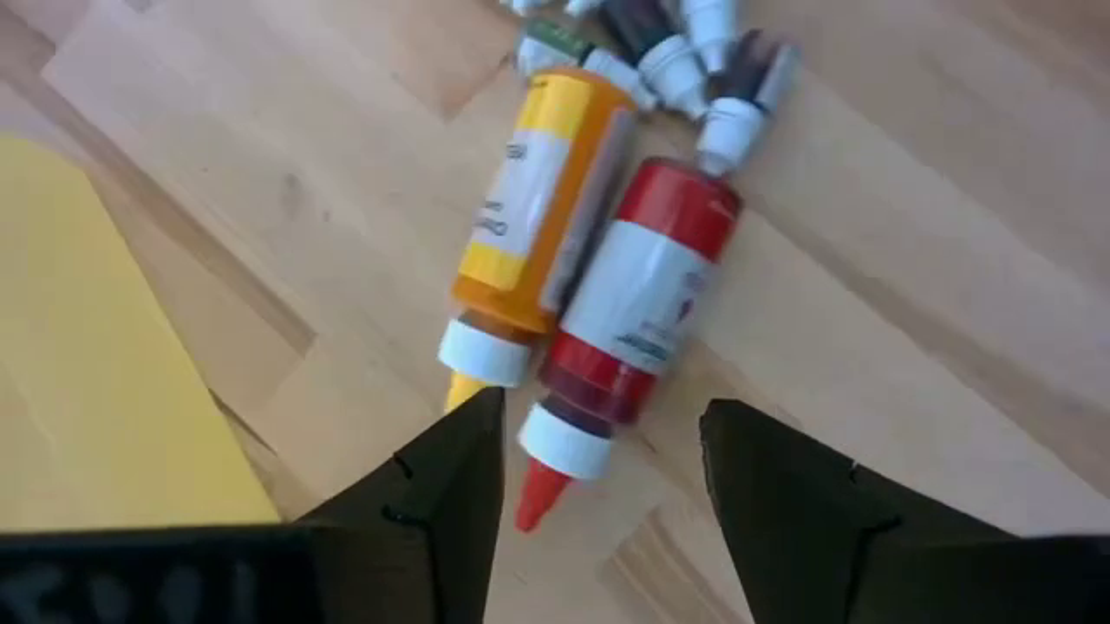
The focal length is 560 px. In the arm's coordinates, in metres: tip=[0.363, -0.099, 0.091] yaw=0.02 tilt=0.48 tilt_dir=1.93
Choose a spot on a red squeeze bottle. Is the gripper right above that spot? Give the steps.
Red squeeze bottle: at (633, 302)
Where the gripper would land: (627, 401)
Offset right in the picture ≈ 0.003 m
Offset up in the picture ≈ 0.028 m
Picture right, in the arm's axes = (cos(yaw), sin(yaw)) = (cos(0.02), sin(0.02)) = (1.000, 0.020)
Picture up, in the arm's axes = (-sin(yaw), cos(yaw)) = (-0.020, 1.000)
Move = offset right * picture right + offset up * picture up = 0.003 * (1.000, 0.020) + 0.028 * (-0.020, 1.000) = (0.002, 0.028) m
New position = tip + move = (0.363, -0.099) + (0.002, 0.028) = (0.365, -0.071) m
Length of the move = sqrt(0.002^2 + 0.028^2) = 0.028 m
Lined up (within 0.02 m)? 0.028 >= 0.02, so no
